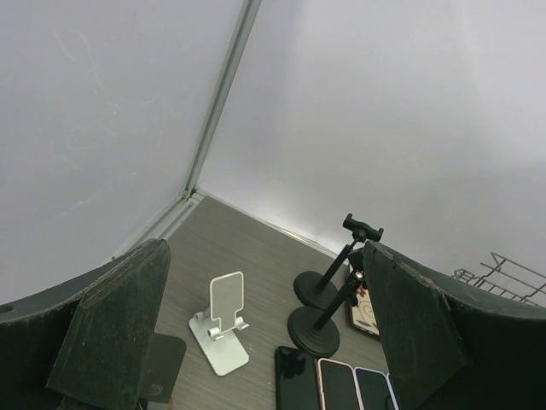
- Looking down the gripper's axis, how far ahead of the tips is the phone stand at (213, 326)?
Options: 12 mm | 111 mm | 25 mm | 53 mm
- 111 mm
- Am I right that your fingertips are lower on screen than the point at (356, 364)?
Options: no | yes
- no
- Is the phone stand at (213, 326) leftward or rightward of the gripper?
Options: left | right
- left
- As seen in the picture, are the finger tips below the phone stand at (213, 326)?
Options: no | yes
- no
